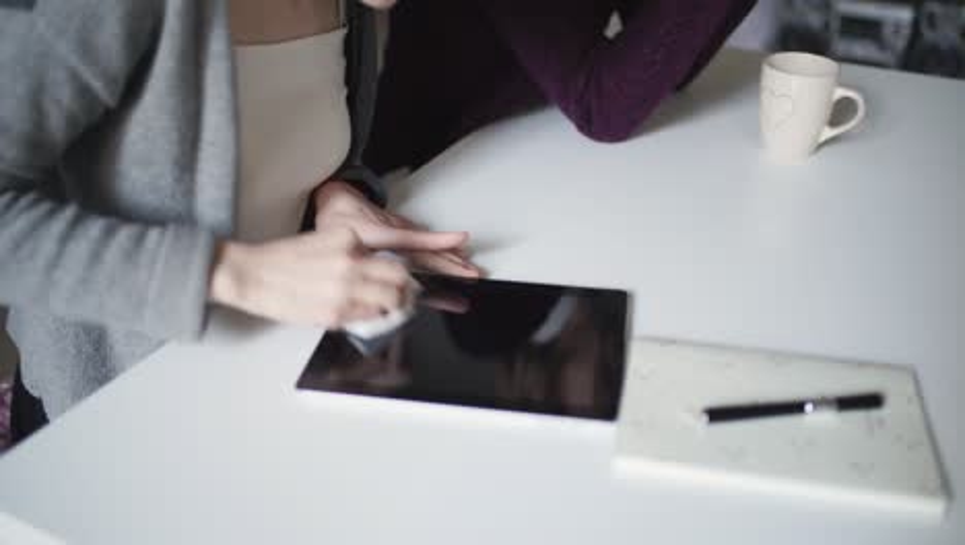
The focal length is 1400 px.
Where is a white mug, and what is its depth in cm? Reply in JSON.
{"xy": [801, 104], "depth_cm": 135.1}
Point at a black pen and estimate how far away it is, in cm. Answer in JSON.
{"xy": [792, 407], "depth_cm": 97.1}
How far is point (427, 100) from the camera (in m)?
1.568
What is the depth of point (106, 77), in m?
0.996
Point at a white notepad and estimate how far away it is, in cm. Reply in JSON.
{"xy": [788, 440], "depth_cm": 94.8}
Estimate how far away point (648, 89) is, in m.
1.398
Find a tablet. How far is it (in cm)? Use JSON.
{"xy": [487, 349], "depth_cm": 103.2}
